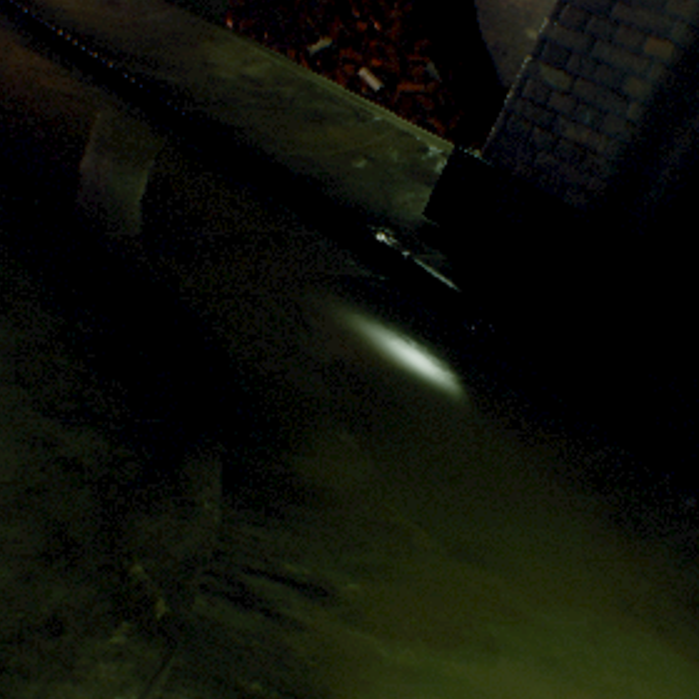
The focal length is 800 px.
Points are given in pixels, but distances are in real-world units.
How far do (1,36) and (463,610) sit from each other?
475 centimetres

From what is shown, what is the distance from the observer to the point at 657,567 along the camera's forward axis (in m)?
2.07

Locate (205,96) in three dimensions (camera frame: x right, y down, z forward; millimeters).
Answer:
(-909, -1601, 5036)

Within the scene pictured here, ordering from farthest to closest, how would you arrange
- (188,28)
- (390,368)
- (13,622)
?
1. (188,28)
2. (390,368)
3. (13,622)

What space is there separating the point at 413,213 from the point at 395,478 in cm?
255

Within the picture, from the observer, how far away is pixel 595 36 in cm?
376

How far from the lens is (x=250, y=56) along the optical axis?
5.77 meters

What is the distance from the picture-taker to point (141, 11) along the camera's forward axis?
6320 millimetres

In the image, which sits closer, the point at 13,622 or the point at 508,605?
the point at 13,622

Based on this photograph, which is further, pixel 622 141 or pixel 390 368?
pixel 622 141

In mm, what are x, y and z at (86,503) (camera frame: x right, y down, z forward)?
(-378, 220, 1143)

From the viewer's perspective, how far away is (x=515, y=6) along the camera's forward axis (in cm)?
1018

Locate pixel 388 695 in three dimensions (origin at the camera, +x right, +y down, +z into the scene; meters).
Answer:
(0.06, 0.54, 1.25)

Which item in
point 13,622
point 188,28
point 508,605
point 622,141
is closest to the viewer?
point 13,622

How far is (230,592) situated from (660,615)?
1.08 m

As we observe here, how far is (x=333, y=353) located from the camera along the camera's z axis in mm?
2465

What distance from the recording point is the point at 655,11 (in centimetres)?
359

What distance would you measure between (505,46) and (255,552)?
33.0 ft

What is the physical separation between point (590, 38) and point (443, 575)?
3046mm

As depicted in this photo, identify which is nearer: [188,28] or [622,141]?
[622,141]

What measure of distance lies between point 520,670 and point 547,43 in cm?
329

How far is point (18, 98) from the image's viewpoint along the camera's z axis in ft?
12.0

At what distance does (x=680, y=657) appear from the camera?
172cm
